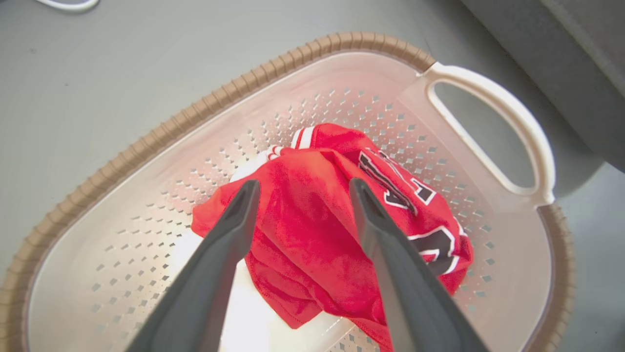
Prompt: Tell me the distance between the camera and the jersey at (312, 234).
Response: 19.1 cm

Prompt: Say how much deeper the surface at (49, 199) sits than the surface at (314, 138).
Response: 6.0 cm

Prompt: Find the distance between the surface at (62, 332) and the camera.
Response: 12.7 cm

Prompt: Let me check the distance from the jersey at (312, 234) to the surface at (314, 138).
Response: 7.9 cm

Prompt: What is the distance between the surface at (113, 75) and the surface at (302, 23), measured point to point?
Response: 26.7 cm

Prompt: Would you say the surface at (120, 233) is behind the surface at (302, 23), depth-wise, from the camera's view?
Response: nope

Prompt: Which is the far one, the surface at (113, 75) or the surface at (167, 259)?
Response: the surface at (113, 75)

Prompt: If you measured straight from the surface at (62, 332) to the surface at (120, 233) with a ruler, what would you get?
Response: 6.4 cm

